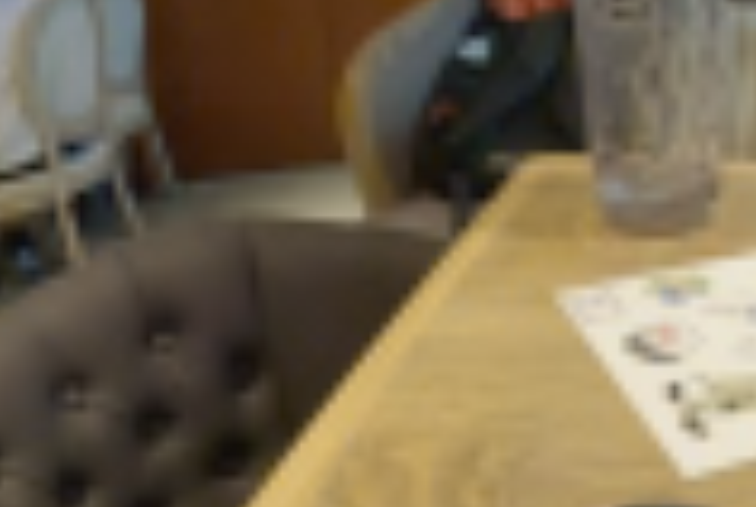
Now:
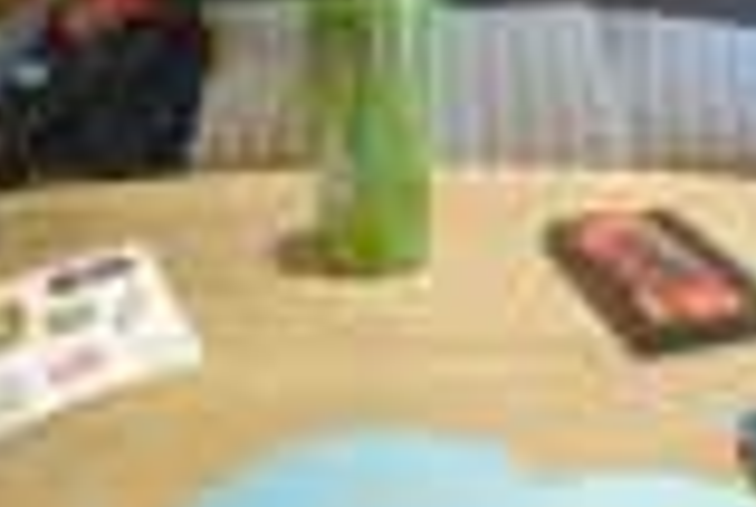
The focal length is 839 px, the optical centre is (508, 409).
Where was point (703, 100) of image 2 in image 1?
out of view
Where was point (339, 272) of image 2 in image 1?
out of view
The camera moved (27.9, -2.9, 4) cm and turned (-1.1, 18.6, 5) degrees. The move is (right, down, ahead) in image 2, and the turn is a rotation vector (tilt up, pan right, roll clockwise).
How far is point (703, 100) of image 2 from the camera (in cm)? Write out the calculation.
In image 1: out of view, so can't triangulate
Estimated depth: about 113.4 cm
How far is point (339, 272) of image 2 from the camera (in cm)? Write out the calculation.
In image 1: out of view, so can't triangulate
Estimated depth: about 42.1 cm
